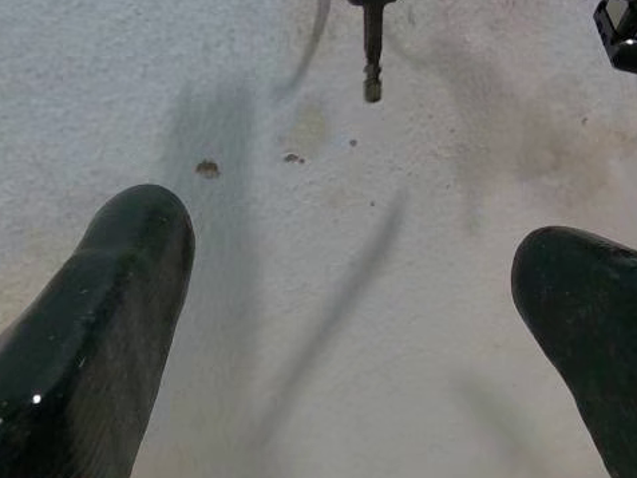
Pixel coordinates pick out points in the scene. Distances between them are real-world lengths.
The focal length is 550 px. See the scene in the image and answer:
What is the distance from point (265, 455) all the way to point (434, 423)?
129mm

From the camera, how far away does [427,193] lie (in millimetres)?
270

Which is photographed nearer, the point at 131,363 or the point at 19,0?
the point at 131,363

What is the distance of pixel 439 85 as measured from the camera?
0.24 metres

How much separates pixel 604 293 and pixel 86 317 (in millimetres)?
70

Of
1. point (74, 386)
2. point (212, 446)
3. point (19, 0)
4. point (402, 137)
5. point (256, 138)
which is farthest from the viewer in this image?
point (212, 446)

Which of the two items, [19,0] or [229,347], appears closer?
[19,0]

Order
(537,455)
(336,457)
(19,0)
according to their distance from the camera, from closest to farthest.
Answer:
1. (19,0)
2. (336,457)
3. (537,455)

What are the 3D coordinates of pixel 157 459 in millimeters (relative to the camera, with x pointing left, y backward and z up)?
(74, -259, -102)

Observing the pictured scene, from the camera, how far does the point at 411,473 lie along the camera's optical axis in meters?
0.39

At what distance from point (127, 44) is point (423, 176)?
14.9cm

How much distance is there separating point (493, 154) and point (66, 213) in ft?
0.67

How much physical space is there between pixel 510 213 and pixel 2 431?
0.29 meters

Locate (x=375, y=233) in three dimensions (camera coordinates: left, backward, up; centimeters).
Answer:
(-2.8, -26.4, 0.3)

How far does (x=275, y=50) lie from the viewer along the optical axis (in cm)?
19.4

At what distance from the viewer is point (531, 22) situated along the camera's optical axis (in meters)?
0.25

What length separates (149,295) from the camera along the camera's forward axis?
80 mm

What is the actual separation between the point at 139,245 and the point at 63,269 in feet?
0.04

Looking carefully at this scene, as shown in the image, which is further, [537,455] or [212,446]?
[537,455]

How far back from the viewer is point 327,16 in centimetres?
19.8

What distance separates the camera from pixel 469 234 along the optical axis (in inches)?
11.83

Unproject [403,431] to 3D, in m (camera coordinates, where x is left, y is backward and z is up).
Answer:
(-0.055, -0.357, -0.123)

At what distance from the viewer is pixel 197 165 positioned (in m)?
0.20
